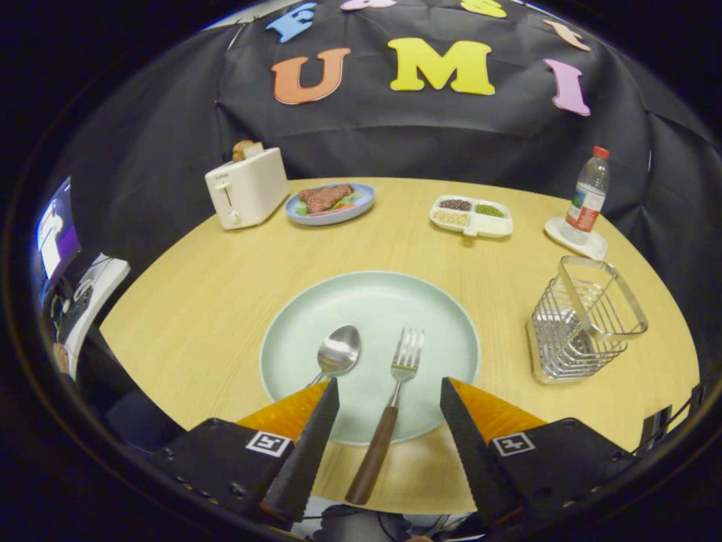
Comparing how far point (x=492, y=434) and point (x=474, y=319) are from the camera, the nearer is point (x=492, y=434).
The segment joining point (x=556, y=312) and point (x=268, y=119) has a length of 1046mm.
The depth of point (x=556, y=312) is 160mm.
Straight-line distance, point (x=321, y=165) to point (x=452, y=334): 820mm.
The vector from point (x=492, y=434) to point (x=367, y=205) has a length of 445mm.
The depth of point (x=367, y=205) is 448mm.
